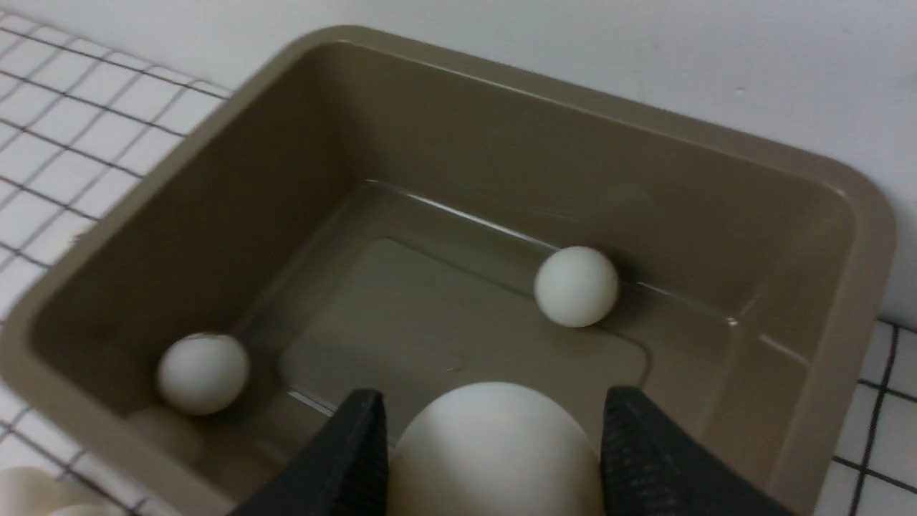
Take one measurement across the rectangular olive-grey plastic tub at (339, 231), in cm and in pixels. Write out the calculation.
Physical size ≈ 31.7 cm
Edges: (100, 223), (840, 423)
Apparent size = sqrt((840 - 100)^2 + (423 - 223)^2) = 767 px
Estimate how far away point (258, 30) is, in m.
0.47
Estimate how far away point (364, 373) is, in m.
0.35
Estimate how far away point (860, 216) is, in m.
0.27
